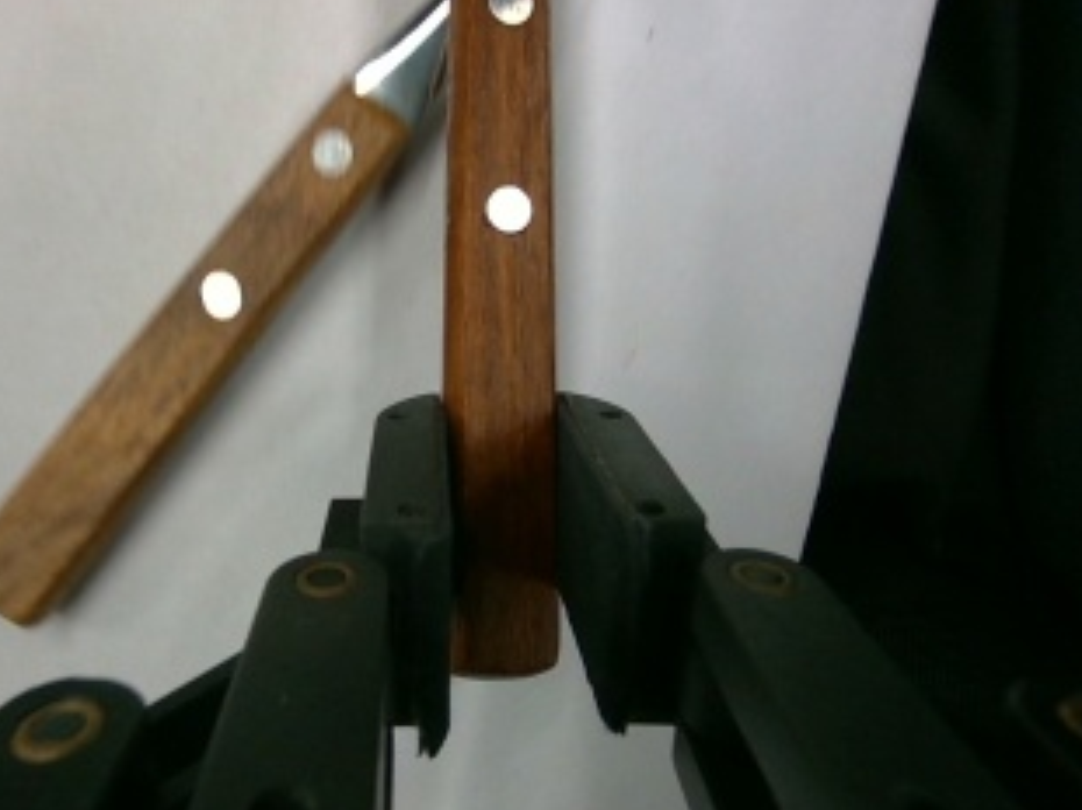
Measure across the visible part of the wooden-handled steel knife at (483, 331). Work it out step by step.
Physical size ≈ 1.2 cm
Opposite edges: (444, 332), (552, 331)
Size in the image = √((552 - 444)² + (332 - 331)²) = 108 px
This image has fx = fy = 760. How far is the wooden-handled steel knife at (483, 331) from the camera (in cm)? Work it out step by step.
Depth = focal length · physical size / size in the image = 760 · 1.2 / 108 = 8.4 cm
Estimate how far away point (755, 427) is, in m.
0.123
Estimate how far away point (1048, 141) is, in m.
0.163
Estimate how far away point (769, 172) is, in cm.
12.3
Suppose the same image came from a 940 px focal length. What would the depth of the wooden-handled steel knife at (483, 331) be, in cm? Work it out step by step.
Depth = focal length · physical size / size in the image = 940 · 1.2 / 108 = 10.4 cm
